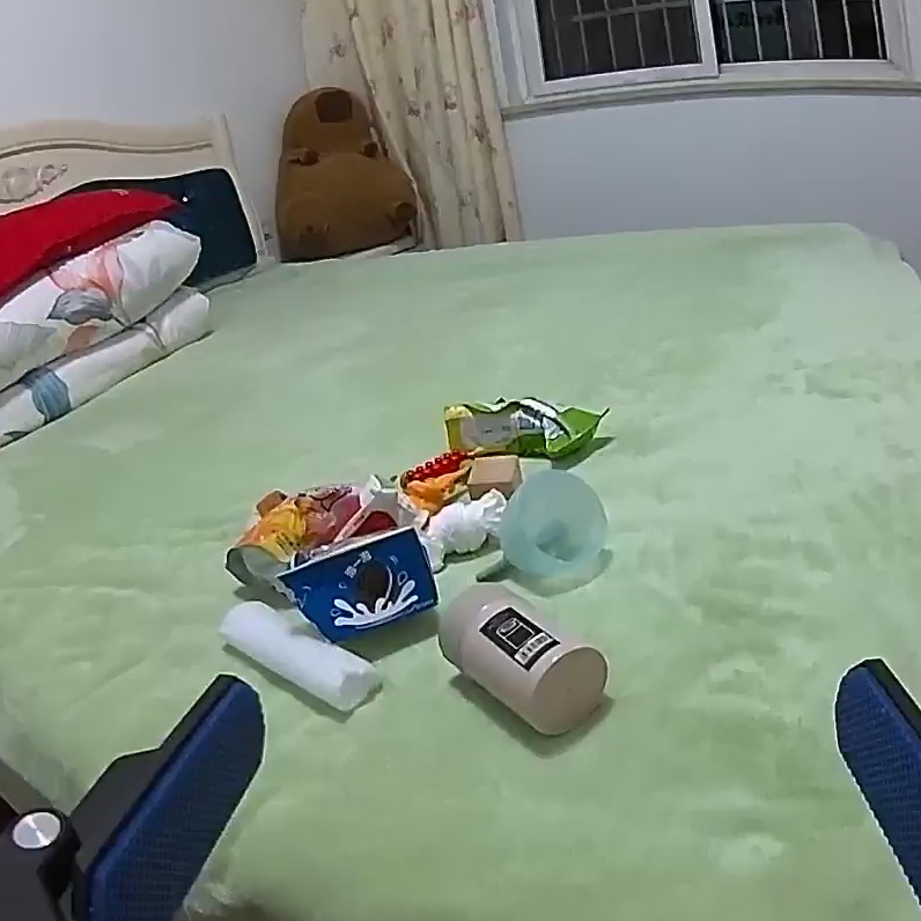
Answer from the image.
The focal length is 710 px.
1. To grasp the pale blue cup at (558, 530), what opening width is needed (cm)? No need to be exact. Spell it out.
Six centimetres.
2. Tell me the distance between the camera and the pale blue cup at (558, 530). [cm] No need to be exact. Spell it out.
Forty-three centimetres.
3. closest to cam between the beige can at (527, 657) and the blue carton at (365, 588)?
The beige can.
